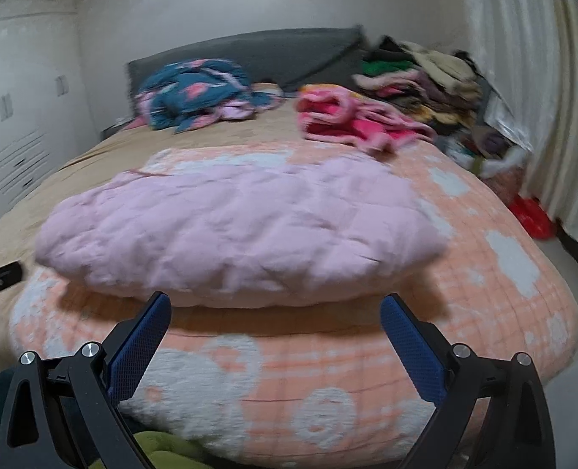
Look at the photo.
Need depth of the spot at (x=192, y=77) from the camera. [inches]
47.9 inches
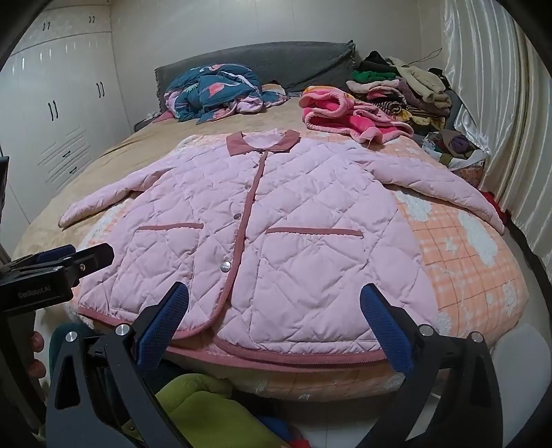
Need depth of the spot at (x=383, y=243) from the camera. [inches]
10.3 inches
